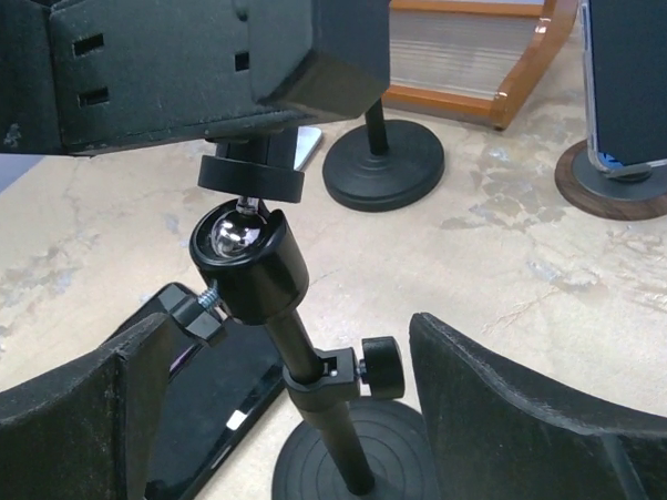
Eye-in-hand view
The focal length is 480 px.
(1) If you had to point to where the black phone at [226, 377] is, would you point right or left of centre?
Solution: left
(2) Splitting the image down the middle and listing items per half, on which half's list, right or left, does the black phone not appear?
Solution: right
